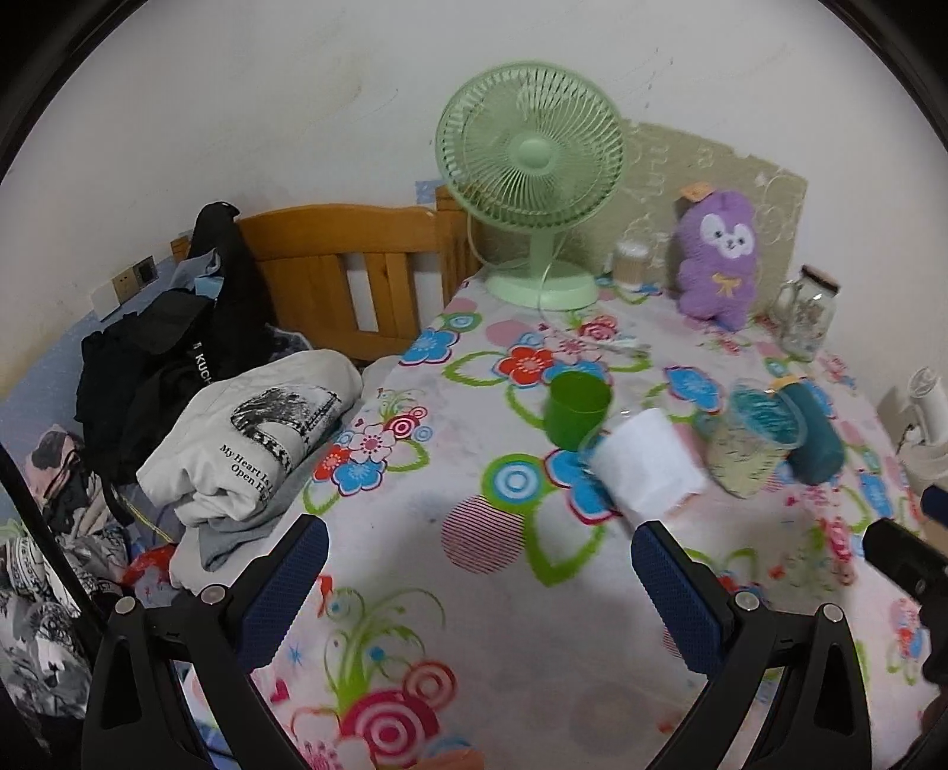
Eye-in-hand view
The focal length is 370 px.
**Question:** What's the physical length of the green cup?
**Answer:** 68 mm

